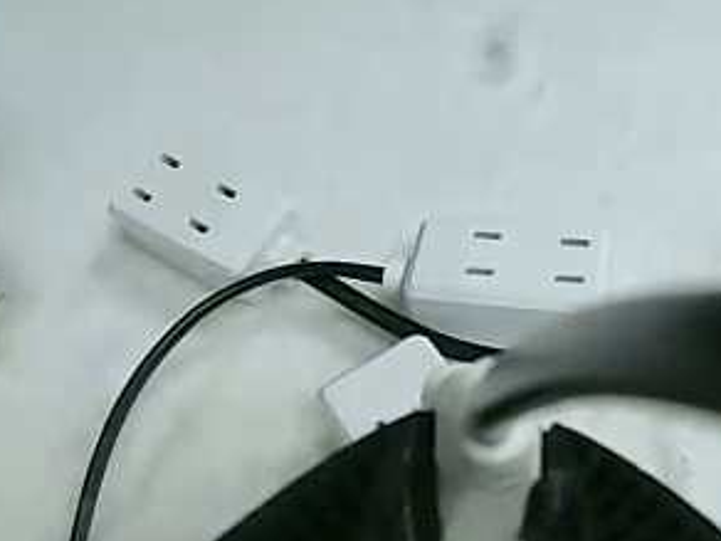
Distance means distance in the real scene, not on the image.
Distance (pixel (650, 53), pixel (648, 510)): 24.0 cm
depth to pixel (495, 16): 36.0 cm
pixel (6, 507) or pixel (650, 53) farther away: Pixel (650, 53)
